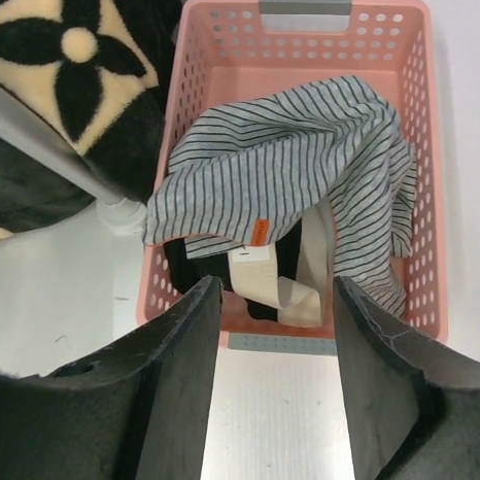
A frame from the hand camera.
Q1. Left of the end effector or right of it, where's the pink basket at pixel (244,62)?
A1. left

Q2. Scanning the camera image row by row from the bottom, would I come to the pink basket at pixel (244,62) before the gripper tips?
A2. no

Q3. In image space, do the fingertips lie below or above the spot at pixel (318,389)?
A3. above

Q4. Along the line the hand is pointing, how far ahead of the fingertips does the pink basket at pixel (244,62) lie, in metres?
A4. 0.336

